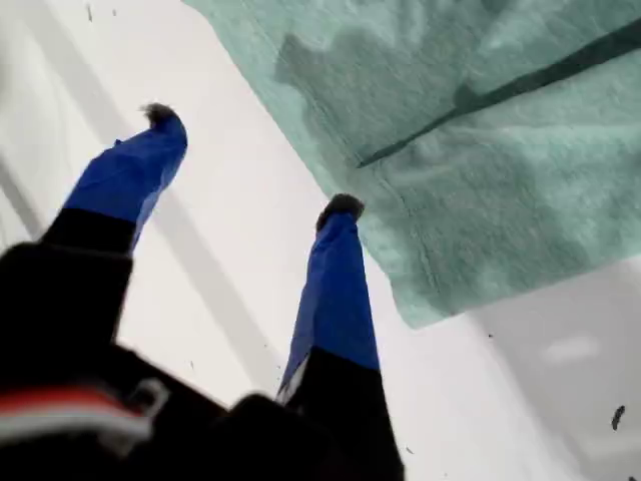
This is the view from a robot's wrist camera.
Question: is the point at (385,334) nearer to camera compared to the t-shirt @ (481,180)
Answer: no

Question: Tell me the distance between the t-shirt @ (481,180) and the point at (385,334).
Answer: Roughly 9.2 cm in a straight line.

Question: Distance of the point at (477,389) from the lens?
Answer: Around 21.8 cm.

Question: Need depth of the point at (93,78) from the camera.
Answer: Around 27.7 cm.

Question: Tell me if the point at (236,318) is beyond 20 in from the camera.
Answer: no

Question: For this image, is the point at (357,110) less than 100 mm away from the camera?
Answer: no

